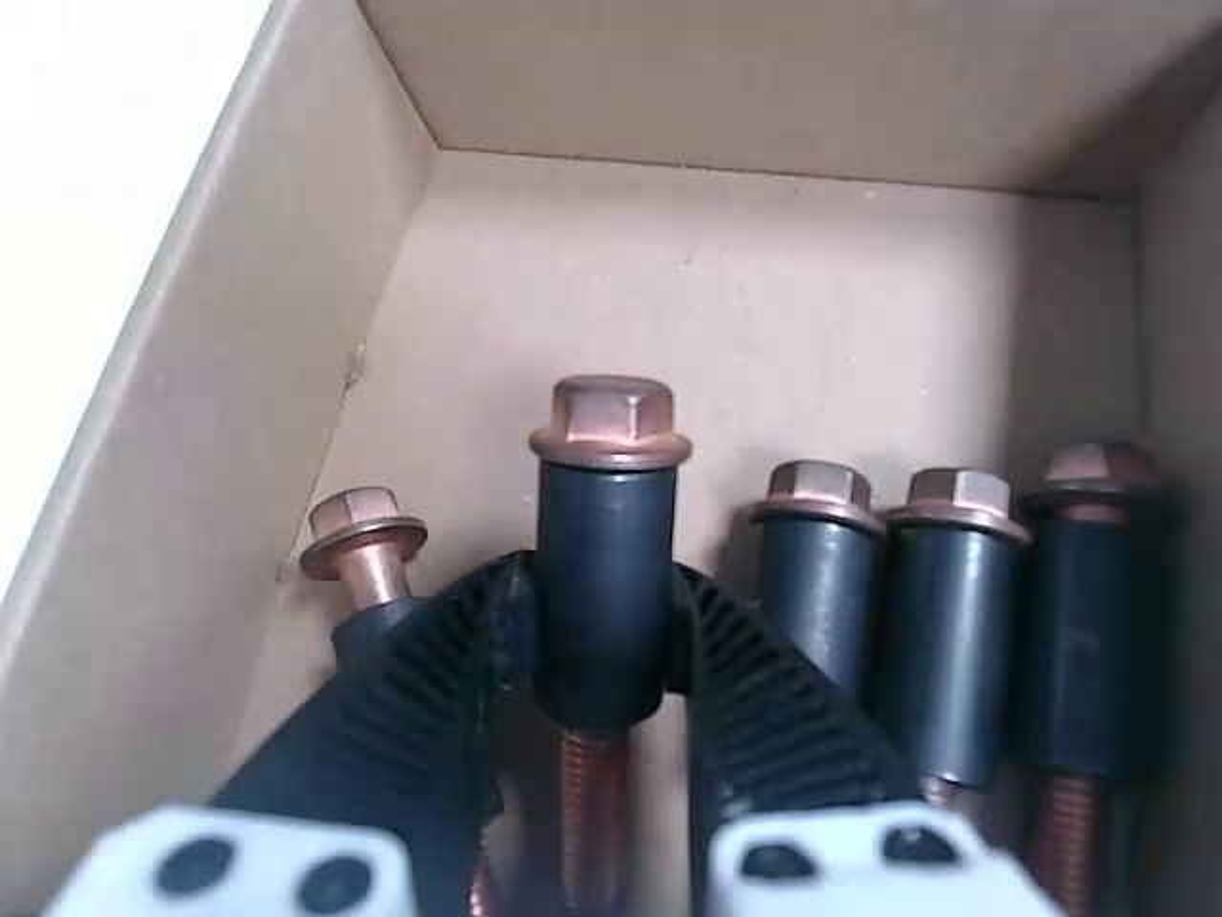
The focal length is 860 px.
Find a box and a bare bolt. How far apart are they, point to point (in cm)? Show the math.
Box: at (913, 237), depth: about 16.4 cm
Bare bolt: at (367, 539), depth: about 14.1 cm
Difference in the image plane: about 11.2 cm
Depth difference = 16.4 - 14.1 = 2.3 cm
Straight-line distance = sqrt(difference in the image plane^2 + depth difference^2) = sqrt(11.2^2 + 2.3^2) = 11.4 cm
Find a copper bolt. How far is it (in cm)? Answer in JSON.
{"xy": [592, 759], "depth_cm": 11.9}
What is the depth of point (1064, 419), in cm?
14.6
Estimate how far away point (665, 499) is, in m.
0.119
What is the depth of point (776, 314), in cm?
16.1
